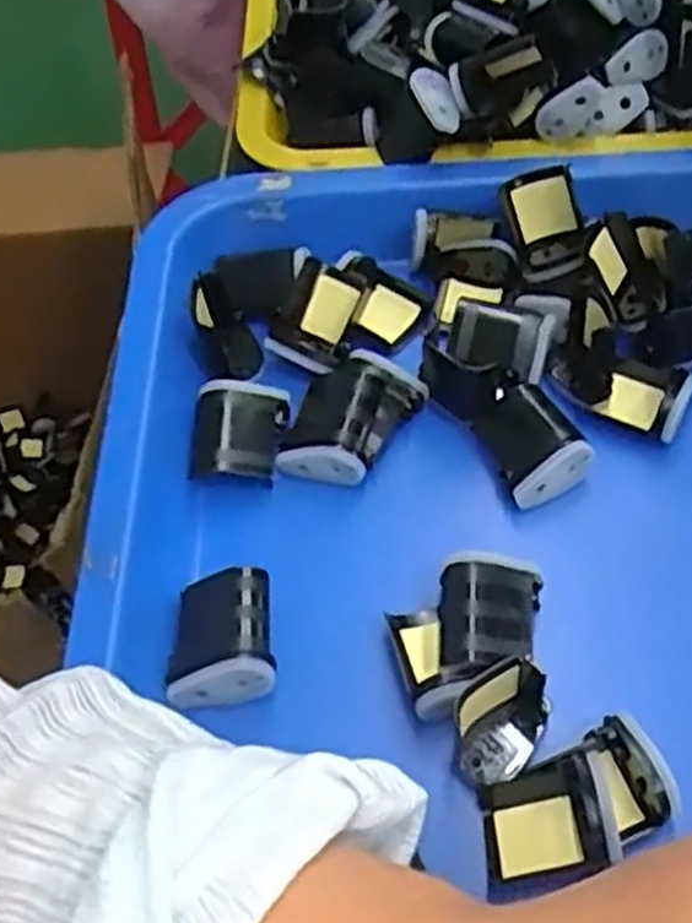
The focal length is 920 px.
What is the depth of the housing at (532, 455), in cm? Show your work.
Endpoints: (501, 390), (560, 498)
True size ≈ 4.8 cm
Size in the image = √((560 - 501)² + (498 - 390)²) = 123 px
Distance from the camera = focal length × true size / size in the image = 920 × 4.8 / 123 = 35.9 cm
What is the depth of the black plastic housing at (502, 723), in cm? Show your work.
Endpoints: (502, 663), (502, 783)
True size ≈ 4.0 cm
Size in the image = 783 - 663 = 120 px
Distance from the camera = focal length × true size / size in the image = 920 × 4.0 / 120 = 30.7 cm
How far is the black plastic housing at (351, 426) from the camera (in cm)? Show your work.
Endpoints: (391, 362), (297, 479)
True size ≈ 6.0 cm
Size in the image = √((391 - 297)² + (479 - 362)²) = 150 px
Distance from the camera = focal length × true size / size in the image = 920 × 6.0 / 150 = 36.8 cm
